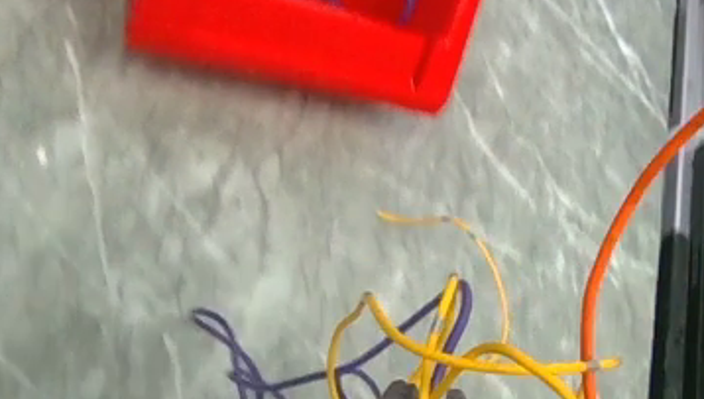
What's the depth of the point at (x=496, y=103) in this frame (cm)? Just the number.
40.5
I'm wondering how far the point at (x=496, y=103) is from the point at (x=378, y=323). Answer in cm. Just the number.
16.8
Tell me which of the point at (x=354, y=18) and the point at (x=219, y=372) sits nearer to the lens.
point at (x=219, y=372)
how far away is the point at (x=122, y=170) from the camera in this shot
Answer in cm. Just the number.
28.4
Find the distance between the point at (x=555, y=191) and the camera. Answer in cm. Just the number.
39.4
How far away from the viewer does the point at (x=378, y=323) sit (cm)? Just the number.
27.3
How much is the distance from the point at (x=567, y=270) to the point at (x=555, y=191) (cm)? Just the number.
4.3
